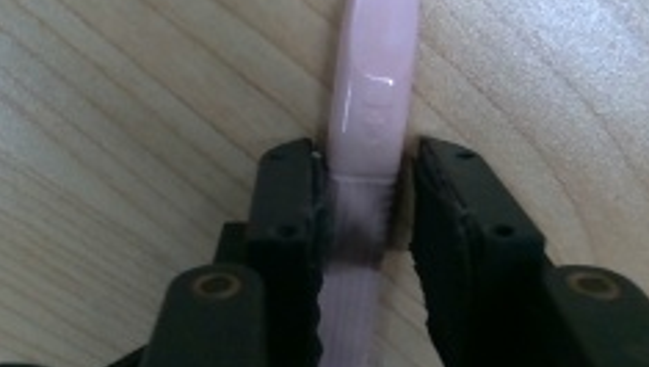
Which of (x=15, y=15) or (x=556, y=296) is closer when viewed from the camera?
(x=556, y=296)

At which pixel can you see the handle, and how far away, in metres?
(374, 59), 0.087 metres

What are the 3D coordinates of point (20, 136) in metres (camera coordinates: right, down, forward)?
(-0.054, -0.008, 0.105)

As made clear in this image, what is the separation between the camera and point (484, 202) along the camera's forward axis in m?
0.076

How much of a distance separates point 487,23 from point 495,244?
47 mm

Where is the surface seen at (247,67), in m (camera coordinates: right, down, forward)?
(-0.013, -0.020, 0.102)

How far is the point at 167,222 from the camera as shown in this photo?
0.112 meters

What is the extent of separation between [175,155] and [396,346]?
56mm

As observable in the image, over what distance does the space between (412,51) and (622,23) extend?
0.039 metres

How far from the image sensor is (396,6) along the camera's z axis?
9.2 cm

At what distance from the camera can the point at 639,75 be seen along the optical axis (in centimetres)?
10.5

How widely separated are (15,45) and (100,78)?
0.050ft

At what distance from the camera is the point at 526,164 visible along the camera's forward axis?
0.361 ft

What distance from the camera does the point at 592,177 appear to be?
0.111 m

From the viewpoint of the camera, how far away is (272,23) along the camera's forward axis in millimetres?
100

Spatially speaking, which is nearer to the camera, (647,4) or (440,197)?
(440,197)

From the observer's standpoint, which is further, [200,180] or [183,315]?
[200,180]

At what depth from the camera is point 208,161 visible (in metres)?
0.108
